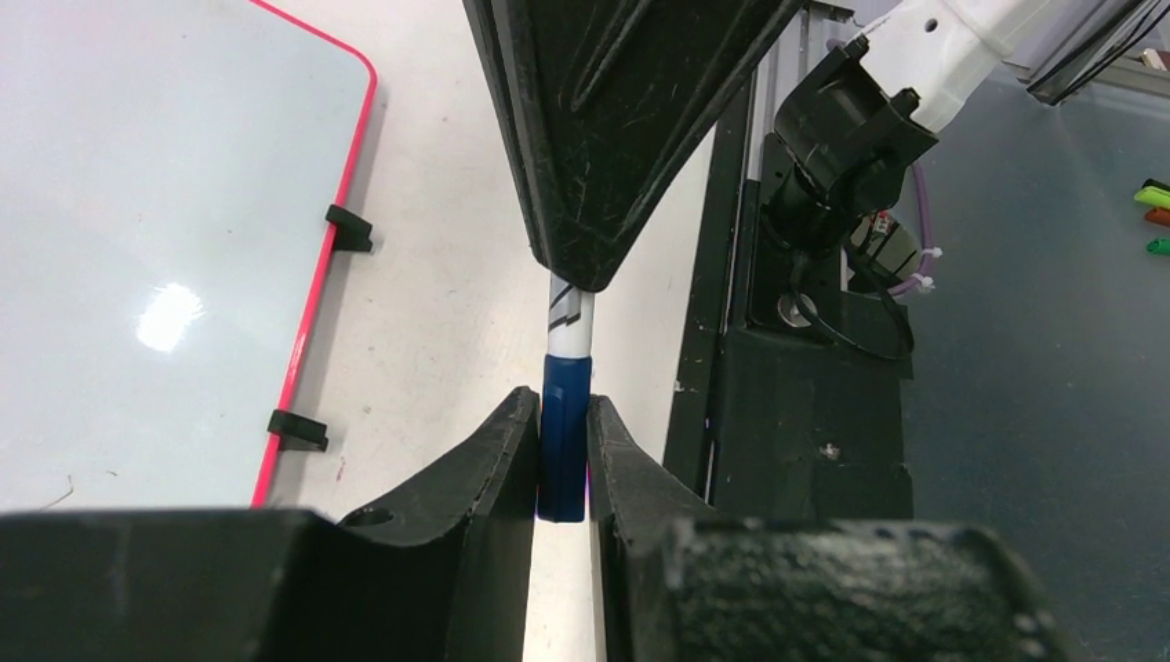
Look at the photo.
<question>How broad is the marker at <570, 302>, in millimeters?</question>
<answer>10 millimeters</answer>
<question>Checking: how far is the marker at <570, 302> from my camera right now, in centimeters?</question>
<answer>12.7 centimeters</answer>
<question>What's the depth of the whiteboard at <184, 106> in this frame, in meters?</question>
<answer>0.465 meters</answer>
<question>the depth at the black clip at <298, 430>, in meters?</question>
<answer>0.338 meters</answer>
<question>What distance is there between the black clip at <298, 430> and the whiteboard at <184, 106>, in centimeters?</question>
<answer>30.8 centimeters</answer>
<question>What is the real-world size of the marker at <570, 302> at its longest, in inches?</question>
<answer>2.1 inches</answer>
